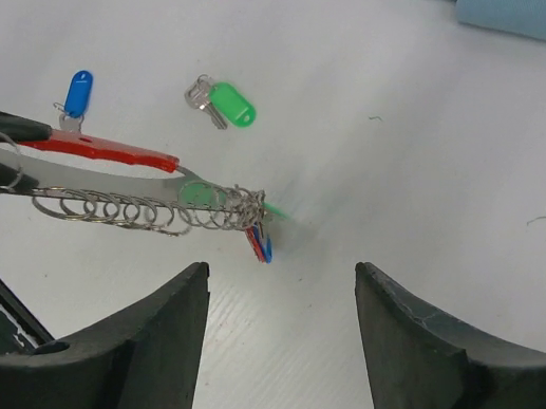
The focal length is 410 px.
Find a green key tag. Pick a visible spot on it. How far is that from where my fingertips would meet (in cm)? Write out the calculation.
Where the fingertips would meet: pixel (282, 270), depth ≈ 14.9 cm
Green key tag: pixel (229, 103), depth ≈ 34.2 cm
Forward = object depth - fingertip depth = 34.2 - 14.9 = 19.3 cm
Right of the fingertips ≈ -4.6 cm
Down from the fingertips ≈ -11.7 cm
Straight-line distance = √(forward² + right² + down²) = √(19.3² + (-4.6)² + (-11.7)²) = 23.0 cm
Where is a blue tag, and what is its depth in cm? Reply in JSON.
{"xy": [77, 100], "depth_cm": 38.0}
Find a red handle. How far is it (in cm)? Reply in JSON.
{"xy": [72, 143], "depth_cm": 20.0}
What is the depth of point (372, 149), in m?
0.312
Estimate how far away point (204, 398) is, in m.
0.309
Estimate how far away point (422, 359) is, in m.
0.078
